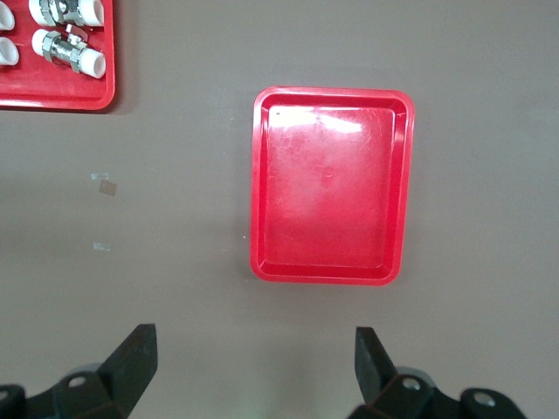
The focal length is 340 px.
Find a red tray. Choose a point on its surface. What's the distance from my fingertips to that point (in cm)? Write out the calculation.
Where the fingertips would meet: at (259, 333), depth ≈ 16.4 cm
Red tray: at (333, 147), depth ≈ 58.9 cm
Forward = object depth − fingertip depth = 58.9 − 16.4 = 42.5 cm
Right of the fingertips ≈ 10.0 cm
Down from the fingertips ≈ -16.9 cm
Total distance = √(forward² + right² + down²) = √(42.5² + 10.0² + (-16.9)²) = 46.8 cm
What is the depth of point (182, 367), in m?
0.67
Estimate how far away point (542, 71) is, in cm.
56.0
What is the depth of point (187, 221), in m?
0.62
